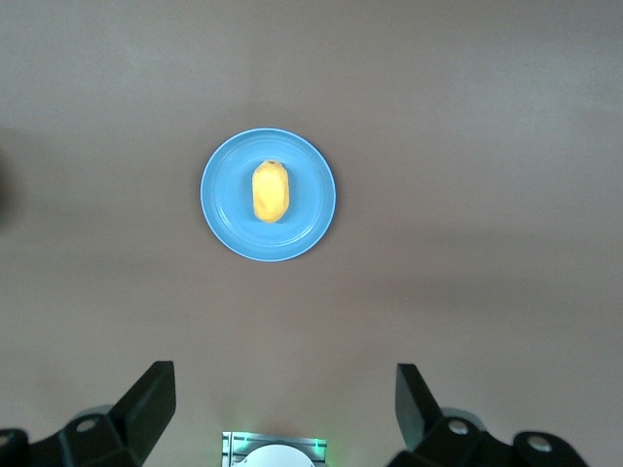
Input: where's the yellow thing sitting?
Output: on the blue plate
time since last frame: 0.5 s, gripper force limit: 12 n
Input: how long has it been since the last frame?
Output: 0.5 s
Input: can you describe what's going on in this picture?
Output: a blue plate holding a yellow, oblong, potato-like object sits on a plain greyish surface, seen from above. two black gripper fingers reach in from the bottom corners, with a white rounded part and some greenish light between them at the bottom edge.
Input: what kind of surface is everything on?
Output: it's a plain, smooth greyish-beige surface.
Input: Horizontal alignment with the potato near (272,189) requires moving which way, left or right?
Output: left
